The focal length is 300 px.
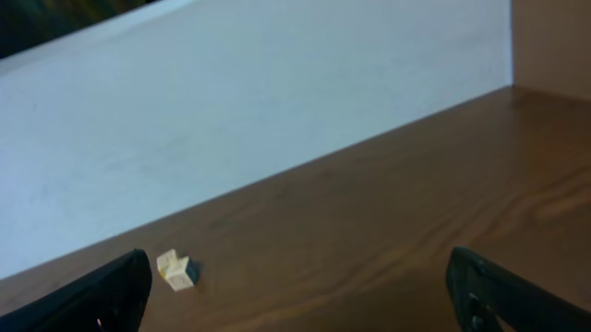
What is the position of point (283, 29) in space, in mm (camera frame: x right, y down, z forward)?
(-15, -233, 515)

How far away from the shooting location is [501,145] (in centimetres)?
48.4

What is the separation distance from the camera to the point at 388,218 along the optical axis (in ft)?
1.379

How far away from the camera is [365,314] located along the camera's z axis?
0.306 meters

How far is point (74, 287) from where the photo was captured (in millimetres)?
68

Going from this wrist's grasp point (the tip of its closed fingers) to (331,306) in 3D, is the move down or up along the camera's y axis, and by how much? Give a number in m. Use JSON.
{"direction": "down", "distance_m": 0.120}

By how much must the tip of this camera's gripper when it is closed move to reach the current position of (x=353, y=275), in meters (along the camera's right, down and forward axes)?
(0.072, 0.096, 0.259)

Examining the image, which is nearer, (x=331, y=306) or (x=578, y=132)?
(x=331, y=306)

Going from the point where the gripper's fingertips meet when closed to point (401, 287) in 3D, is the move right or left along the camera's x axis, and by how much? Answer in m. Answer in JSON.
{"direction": "right", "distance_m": 0.116}

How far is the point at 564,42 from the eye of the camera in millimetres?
524

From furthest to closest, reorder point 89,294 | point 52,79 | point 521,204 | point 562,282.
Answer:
1. point 52,79
2. point 521,204
3. point 562,282
4. point 89,294

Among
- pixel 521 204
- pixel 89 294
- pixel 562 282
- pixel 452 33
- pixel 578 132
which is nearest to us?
pixel 89 294

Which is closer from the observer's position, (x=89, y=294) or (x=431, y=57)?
(x=89, y=294)

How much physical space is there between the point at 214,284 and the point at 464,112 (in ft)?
1.910

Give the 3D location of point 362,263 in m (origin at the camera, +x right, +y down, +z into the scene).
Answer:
(0.085, 0.120, 0.364)

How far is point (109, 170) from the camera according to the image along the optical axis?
56.6 cm

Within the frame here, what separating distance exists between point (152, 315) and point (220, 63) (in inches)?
15.87

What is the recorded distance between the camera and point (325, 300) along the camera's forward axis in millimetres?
337

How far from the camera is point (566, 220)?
32.7 centimetres

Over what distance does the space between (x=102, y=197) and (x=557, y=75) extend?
2.957ft

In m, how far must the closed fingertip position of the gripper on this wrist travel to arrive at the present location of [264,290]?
0.310

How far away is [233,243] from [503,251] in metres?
0.362

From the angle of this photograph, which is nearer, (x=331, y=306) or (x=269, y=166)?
(x=331, y=306)

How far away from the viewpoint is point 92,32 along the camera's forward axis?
47.2 centimetres

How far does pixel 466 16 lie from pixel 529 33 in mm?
133

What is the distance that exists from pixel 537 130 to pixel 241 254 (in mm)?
518

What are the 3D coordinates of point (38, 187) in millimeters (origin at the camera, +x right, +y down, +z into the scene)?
(-481, 43, 561)
